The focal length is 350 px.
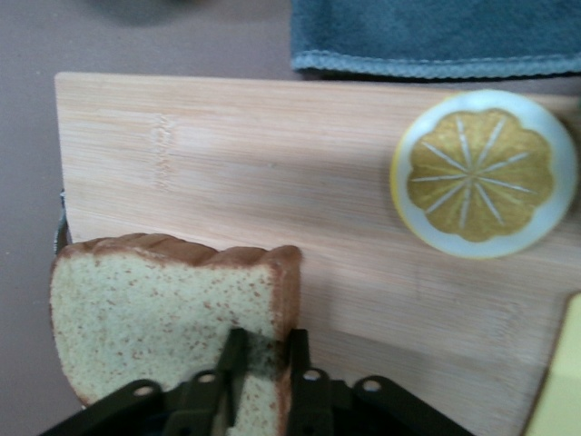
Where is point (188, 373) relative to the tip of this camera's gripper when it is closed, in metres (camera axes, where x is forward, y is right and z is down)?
(0.008, -0.041, 0.016)

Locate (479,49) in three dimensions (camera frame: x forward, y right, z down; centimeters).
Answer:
(12.3, 6.6, -6.0)

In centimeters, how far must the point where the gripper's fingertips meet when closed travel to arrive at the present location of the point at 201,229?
6.5

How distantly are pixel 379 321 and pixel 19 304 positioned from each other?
0.838ft

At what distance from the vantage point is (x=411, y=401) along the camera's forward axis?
0.333 ft

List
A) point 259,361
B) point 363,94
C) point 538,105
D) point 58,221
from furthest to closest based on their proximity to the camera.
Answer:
point 58,221, point 259,361, point 363,94, point 538,105

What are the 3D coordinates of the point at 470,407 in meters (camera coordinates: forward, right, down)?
(0.145, 0.074, 0.078)

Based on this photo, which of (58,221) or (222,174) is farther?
(58,221)

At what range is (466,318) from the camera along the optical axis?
13.7cm

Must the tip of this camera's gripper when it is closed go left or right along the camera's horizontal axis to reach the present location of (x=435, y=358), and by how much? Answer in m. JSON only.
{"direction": "right", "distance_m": 0.070}

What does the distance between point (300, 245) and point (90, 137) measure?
12.5cm

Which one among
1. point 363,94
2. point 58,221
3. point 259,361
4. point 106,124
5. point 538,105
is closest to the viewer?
point 538,105

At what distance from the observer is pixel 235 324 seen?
0.16m

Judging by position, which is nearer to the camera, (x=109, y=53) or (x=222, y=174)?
(x=222, y=174)

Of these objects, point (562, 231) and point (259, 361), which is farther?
point (259, 361)

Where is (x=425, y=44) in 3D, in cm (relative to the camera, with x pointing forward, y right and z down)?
(12.8, 4.9, -6.4)

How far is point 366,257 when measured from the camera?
0.15 metres

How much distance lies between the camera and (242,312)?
15.4 cm

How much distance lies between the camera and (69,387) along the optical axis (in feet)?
0.82

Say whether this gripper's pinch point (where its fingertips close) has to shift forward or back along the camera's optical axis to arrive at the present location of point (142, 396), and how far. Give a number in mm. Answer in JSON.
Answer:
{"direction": "back", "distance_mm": 59}

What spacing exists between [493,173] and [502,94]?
1.01 inches

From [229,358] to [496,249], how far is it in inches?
4.18

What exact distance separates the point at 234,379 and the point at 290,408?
3.7 cm

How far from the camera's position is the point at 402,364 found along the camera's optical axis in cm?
15.1

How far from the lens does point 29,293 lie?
0.24 m

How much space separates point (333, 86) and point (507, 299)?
0.10 m

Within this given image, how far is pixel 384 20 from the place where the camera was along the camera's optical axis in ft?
0.43
